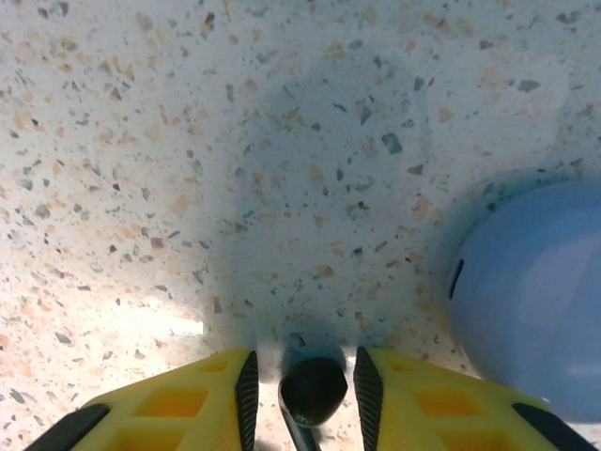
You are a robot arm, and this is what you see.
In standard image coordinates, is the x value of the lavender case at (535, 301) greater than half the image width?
yes
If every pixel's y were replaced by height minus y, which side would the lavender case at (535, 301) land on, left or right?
right
